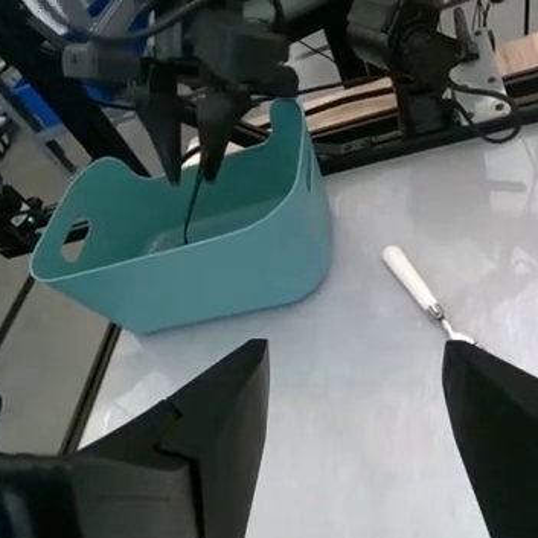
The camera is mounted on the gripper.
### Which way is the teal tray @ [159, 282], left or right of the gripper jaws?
left

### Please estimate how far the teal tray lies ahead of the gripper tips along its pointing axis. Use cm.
approximately 29.7 centimeters

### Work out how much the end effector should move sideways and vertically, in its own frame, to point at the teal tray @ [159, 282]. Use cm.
left 14.3 centimeters and down 9.7 centimeters

